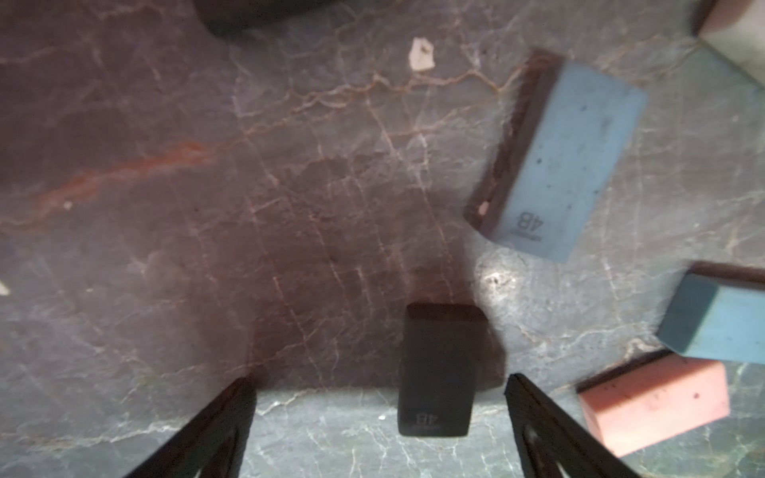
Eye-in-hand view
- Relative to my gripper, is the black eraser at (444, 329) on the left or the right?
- My answer: right.
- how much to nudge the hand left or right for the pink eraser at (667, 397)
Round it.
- Roughly 10 cm right for the pink eraser at (667, 397).
